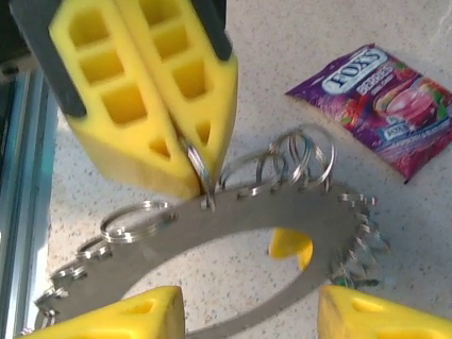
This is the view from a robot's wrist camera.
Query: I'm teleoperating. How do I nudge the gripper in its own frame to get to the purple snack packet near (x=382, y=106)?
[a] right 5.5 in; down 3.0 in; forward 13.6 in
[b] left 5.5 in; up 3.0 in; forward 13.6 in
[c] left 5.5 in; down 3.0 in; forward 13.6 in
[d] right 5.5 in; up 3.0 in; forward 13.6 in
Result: a
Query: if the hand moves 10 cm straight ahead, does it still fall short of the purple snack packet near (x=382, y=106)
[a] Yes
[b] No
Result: a
